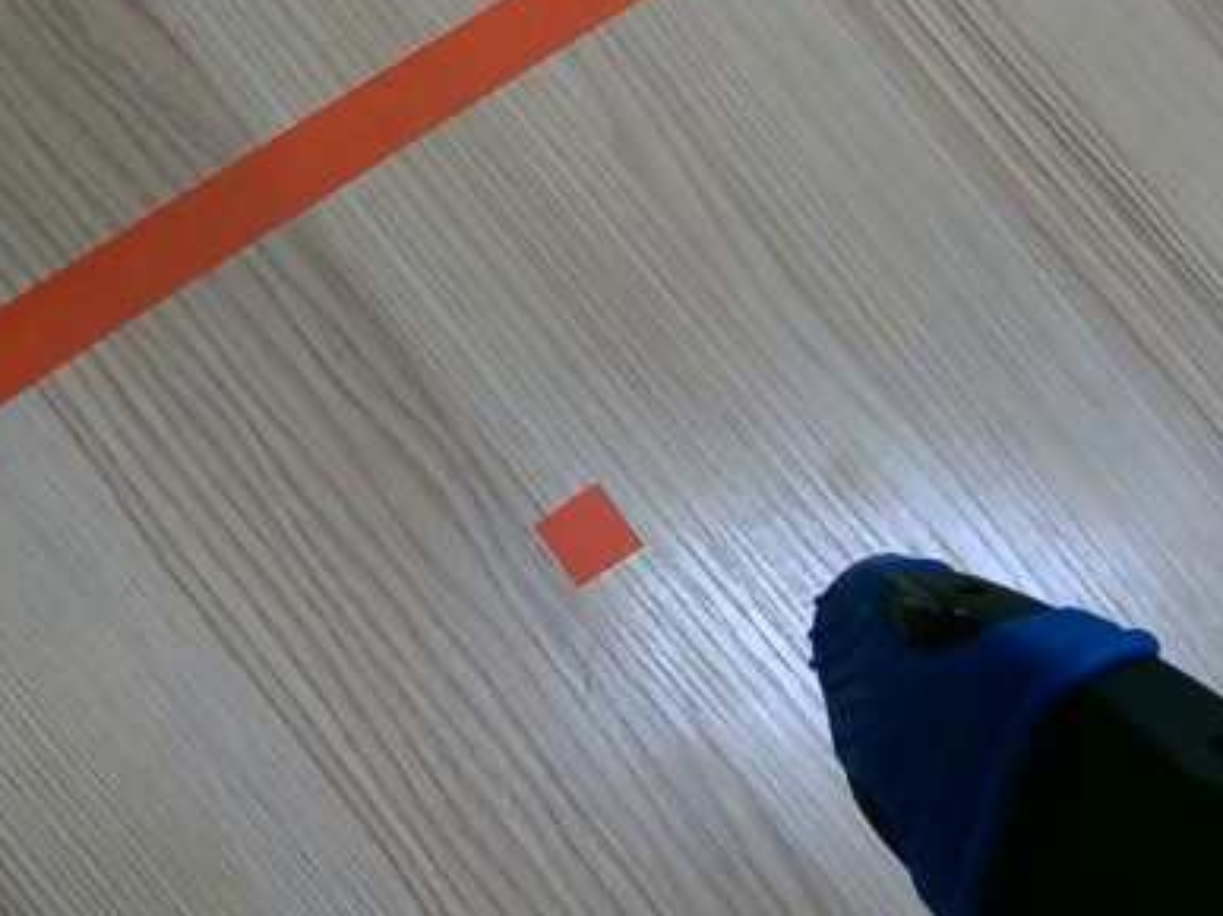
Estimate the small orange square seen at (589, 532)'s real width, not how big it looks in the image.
about 19 mm
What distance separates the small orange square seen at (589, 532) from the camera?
about 305 mm
